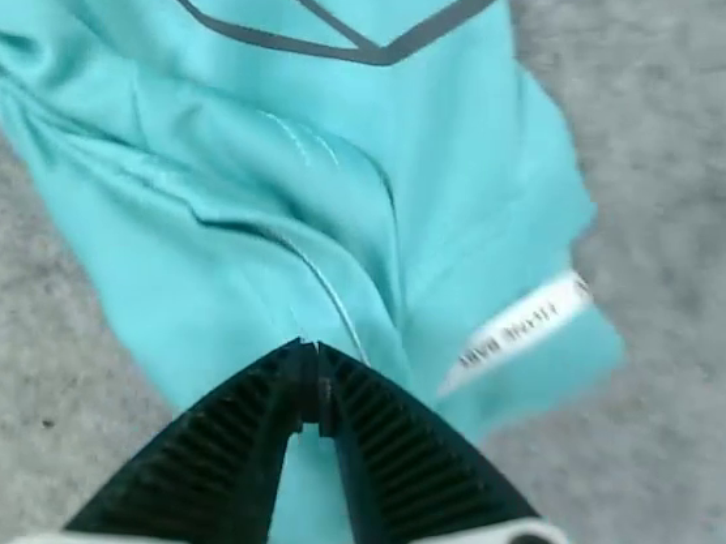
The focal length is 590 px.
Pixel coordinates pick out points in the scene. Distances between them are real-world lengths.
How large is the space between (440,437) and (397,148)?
0.072 meters

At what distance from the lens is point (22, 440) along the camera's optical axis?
0.173 m

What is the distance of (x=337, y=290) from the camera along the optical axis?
0.141 metres

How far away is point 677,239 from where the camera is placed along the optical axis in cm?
18.0

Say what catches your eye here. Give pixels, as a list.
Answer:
- white label (524, 322)

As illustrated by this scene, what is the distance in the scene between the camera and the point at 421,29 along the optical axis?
0.450ft

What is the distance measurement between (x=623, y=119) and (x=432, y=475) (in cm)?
11.8

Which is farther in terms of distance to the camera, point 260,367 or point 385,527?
point 260,367

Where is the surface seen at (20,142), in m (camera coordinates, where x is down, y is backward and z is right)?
(-0.029, -0.131, -0.076)

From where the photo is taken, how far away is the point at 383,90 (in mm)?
140

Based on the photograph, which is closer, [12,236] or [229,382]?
[229,382]

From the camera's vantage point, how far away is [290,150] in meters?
0.137

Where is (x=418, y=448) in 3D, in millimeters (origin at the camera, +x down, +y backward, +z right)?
(30, -99, 9)

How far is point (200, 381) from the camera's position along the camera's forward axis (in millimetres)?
145

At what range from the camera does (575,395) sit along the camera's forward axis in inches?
7.70

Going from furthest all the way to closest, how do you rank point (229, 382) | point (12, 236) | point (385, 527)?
point (12, 236)
point (229, 382)
point (385, 527)

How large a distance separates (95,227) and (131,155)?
0.063ft
